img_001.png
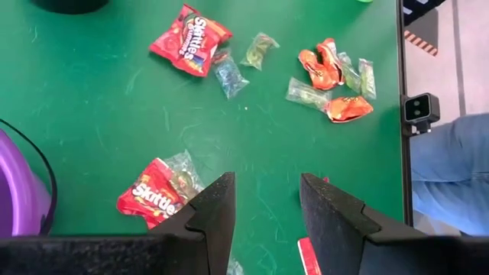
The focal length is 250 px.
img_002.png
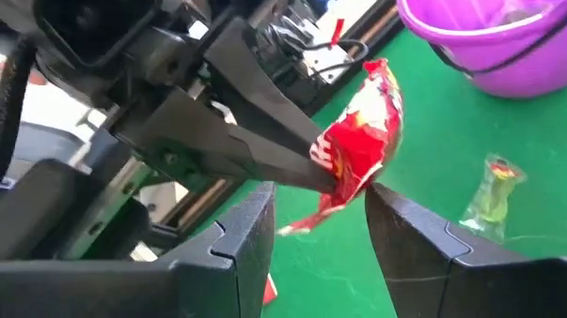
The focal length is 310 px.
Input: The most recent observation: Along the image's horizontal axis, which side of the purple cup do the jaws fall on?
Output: Left.
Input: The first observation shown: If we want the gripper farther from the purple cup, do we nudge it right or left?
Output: Right.
